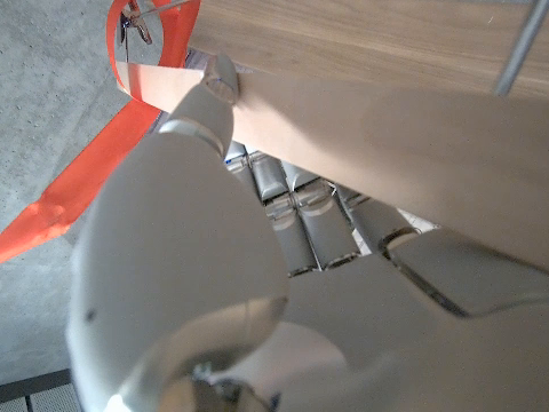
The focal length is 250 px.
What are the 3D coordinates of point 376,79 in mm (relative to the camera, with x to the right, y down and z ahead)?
(180, -208, 484)

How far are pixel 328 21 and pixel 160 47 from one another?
0.733m

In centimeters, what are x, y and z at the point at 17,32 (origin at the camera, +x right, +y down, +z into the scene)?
(-68.2, -42.3, 61.6)

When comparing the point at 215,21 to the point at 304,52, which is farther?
the point at 215,21

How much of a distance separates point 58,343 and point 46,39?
1207mm

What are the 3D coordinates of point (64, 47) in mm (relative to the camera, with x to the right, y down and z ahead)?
(-620, -429, 699)

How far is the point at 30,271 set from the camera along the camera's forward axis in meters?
0.882

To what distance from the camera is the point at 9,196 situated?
0.741 meters

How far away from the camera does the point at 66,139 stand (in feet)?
2.609

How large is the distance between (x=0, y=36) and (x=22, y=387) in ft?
4.328

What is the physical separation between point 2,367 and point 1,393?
0.108 m

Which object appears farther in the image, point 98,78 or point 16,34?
point 98,78

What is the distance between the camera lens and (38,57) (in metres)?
0.665

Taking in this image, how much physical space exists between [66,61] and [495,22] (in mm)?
979

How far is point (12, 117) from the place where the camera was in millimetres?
671

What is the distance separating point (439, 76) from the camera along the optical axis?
1.306 feet

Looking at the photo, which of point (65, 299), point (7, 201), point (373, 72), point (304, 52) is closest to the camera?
point (373, 72)

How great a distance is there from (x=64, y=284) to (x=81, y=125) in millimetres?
649

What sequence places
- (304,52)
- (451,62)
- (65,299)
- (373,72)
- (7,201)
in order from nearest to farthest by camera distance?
(451,62) < (373,72) < (304,52) < (7,201) < (65,299)

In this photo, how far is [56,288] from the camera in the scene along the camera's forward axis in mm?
989

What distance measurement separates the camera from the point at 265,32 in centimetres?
55.4

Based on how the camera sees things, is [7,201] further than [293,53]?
Yes

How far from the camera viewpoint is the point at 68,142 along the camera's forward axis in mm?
802
